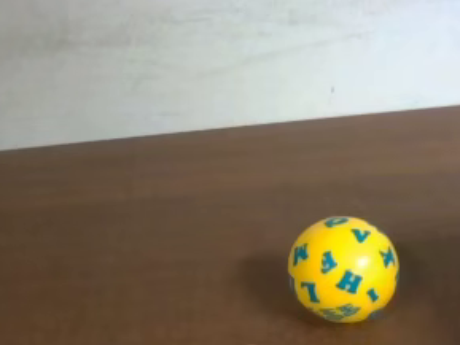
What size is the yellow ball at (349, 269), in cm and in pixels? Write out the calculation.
Actual span ≈ 6.4 cm
Endpoints: (288, 269), (398, 269)
Span in pixels = 398 - 288 = 110 px
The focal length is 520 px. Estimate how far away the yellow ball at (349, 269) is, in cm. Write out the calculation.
Depth = focal length × actual span / span in pixels = 520 × 6.4 / 110 = 30.3 cm
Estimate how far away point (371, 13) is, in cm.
54.6
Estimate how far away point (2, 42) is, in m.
0.566
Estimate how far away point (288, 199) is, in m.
0.465
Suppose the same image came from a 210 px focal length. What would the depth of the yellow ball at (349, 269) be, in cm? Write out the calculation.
Depth = focal length × actual span / span in pixels = 210 × 6.4 / 110 = 12.2 cm
